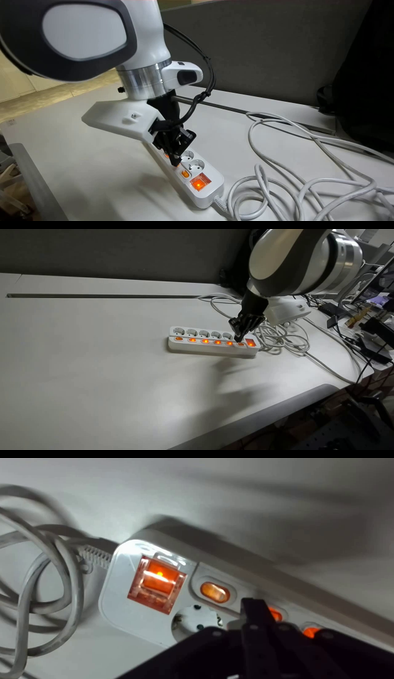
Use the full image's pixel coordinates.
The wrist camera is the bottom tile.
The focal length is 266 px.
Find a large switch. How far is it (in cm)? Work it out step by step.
Pixel: (157, 584)
Endpoints: (135, 575), (179, 593)
Size in pixels = sqrt((179 - 135)^2 + (593 - 575)^2) = 48 px
Physical size: about 3.3 cm
Depth = focal length * physical size / size in pixels = 266 * 3.3 / 48 = 18.3 cm
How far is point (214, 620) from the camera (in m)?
0.21
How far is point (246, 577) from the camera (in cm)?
19.5
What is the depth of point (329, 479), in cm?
19.0
